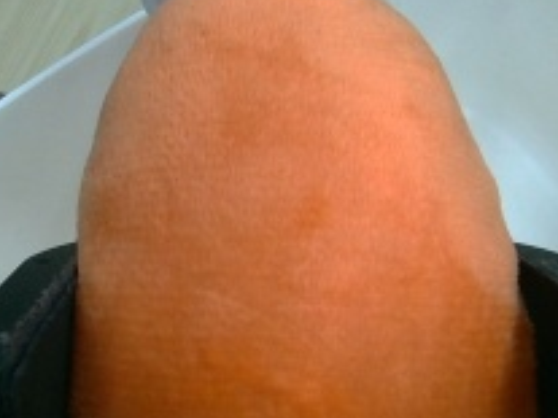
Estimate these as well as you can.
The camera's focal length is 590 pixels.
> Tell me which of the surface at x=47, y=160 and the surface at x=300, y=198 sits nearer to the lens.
The surface at x=300, y=198.
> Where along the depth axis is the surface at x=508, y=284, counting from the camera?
Approx. 3.2 inches.
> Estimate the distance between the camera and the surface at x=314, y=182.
Approx. 2.8 inches.
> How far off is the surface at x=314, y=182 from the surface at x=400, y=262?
Approx. 0.6 inches.
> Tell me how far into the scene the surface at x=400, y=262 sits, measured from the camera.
Approx. 2.8 inches.
